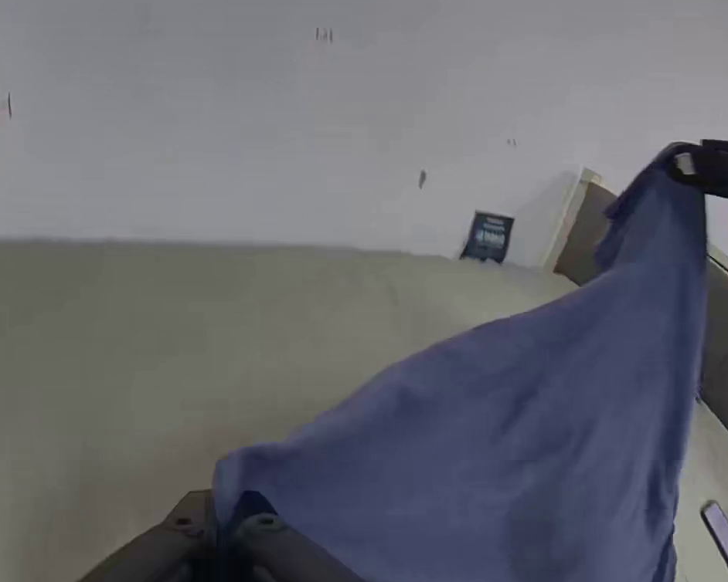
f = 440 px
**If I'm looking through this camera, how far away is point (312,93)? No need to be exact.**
approx. 0.87 m

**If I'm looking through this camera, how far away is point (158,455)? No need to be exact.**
approx. 0.41 m

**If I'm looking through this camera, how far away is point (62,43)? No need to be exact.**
approx. 0.59 m

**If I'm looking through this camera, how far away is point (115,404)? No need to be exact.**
approx. 0.45 m

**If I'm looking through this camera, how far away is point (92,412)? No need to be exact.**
approx. 0.42 m

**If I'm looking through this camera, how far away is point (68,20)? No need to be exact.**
approx. 0.57 m

